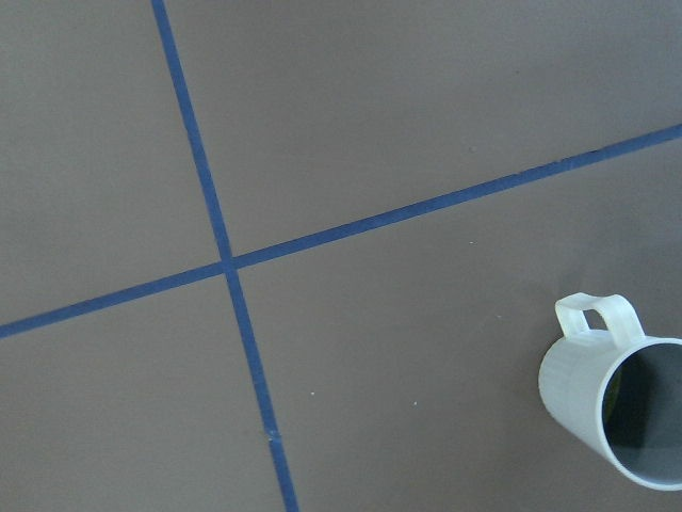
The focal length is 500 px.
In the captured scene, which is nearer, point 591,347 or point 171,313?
point 591,347

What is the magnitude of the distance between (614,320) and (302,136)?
0.249 metres

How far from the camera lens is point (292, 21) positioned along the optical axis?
1.266 feet

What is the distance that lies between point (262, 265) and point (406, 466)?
0.601 ft

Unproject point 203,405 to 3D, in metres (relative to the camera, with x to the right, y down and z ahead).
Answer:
(-0.103, 0.109, 0.368)

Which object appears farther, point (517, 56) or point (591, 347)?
point (517, 56)

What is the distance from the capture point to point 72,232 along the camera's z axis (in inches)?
14.74

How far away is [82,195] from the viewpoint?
1.234 ft

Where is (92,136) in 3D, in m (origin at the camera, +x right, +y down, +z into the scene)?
(-0.191, -0.094, 0.379)

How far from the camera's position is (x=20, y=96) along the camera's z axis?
0.381 meters

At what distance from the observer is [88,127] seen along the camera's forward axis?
0.379 meters

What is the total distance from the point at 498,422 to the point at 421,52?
0.287m

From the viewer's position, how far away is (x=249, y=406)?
368 mm

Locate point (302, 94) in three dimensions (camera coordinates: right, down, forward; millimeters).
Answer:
(-30, -127, 382)

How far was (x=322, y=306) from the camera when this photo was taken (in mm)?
372

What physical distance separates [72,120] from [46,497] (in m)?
0.283

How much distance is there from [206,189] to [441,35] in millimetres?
217

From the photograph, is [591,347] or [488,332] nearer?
[591,347]

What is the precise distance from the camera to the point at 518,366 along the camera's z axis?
1.213 ft

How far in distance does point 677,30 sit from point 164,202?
0.420 metres

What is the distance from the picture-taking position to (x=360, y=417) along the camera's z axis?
367 millimetres
